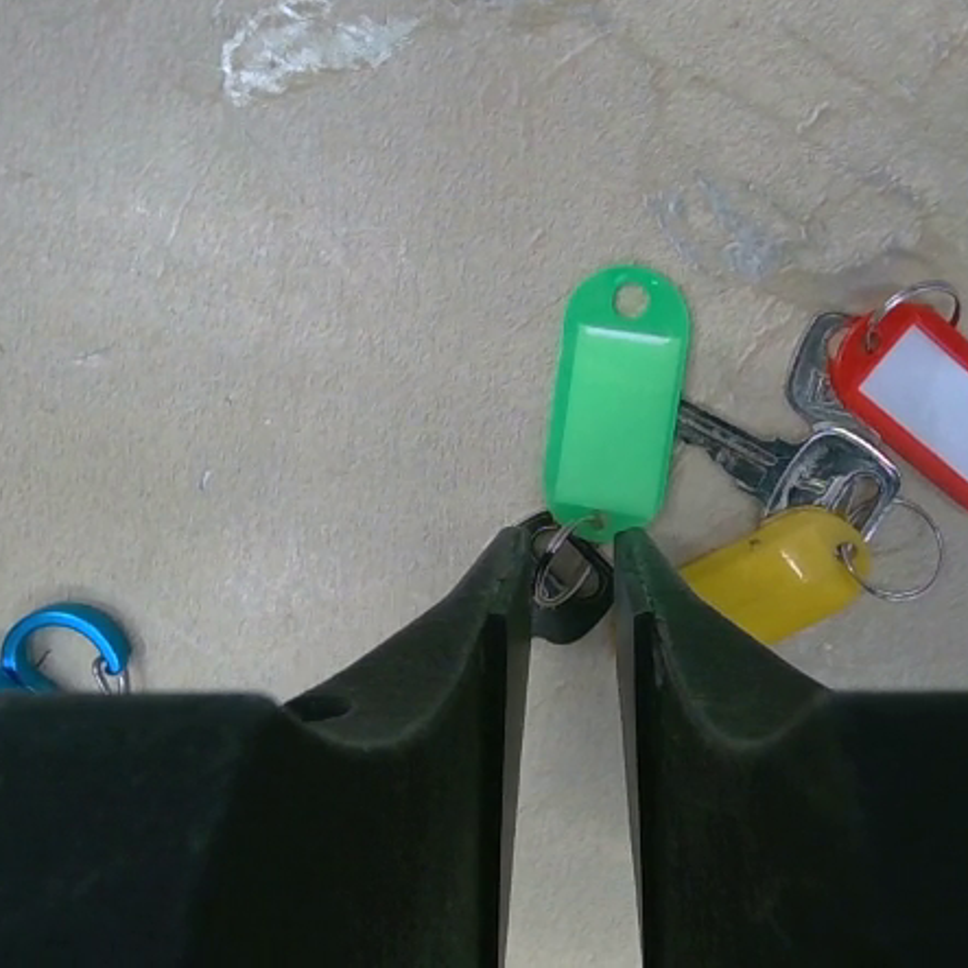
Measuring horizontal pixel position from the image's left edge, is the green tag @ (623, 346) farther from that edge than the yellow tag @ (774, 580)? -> No.
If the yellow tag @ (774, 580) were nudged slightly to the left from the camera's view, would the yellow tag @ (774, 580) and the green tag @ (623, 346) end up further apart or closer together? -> Closer together.
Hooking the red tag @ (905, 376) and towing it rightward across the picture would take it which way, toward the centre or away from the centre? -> Away from the centre.
